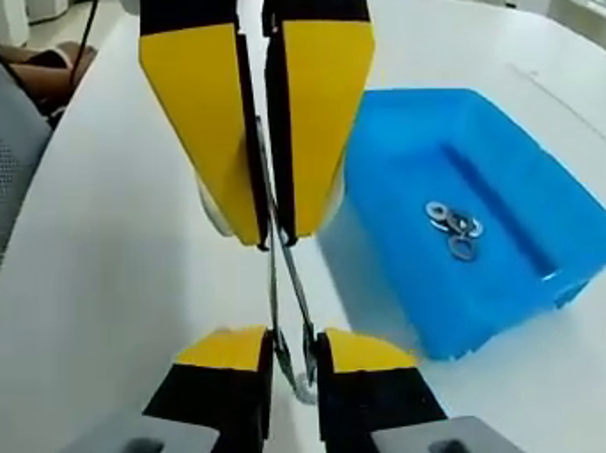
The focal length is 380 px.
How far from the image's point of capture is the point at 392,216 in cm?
17.8

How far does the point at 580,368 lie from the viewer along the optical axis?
152mm

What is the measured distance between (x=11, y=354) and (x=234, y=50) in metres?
0.181

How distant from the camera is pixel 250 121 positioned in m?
0.074

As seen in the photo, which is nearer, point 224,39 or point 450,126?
point 224,39

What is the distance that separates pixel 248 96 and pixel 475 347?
0.142 m

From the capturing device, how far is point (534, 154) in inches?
8.06

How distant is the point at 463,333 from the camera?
0.136m

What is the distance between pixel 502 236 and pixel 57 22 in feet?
13.996

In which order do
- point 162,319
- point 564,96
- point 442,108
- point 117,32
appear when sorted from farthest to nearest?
point 117,32, point 564,96, point 442,108, point 162,319

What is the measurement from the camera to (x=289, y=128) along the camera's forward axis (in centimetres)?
7.3

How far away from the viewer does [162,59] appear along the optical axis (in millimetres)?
66

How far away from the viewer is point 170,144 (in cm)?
26.6

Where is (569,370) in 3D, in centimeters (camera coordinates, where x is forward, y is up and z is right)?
(15.2, -8.5, 14.0)

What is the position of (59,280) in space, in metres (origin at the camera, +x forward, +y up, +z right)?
(0.173, -0.035, -0.132)

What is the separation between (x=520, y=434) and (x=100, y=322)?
20.5cm

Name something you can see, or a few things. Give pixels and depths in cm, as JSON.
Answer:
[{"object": "blue container", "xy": [509, 303], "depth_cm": 12.4}, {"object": "table", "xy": [110, 315], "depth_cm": 16.5}]

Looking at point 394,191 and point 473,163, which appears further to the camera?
point 473,163
